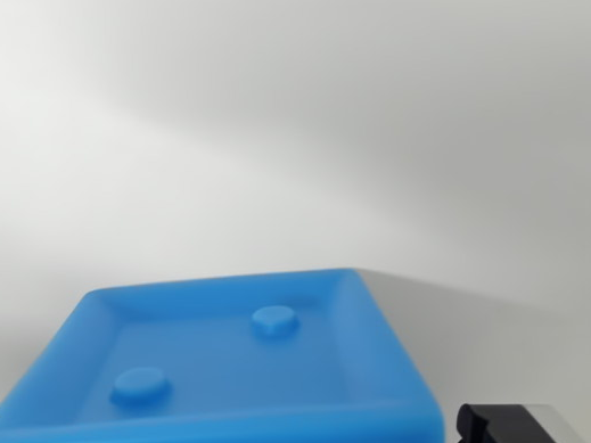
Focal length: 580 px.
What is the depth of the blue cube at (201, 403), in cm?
7.1
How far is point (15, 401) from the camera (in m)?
0.07
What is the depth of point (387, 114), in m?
0.10
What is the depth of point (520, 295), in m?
0.11
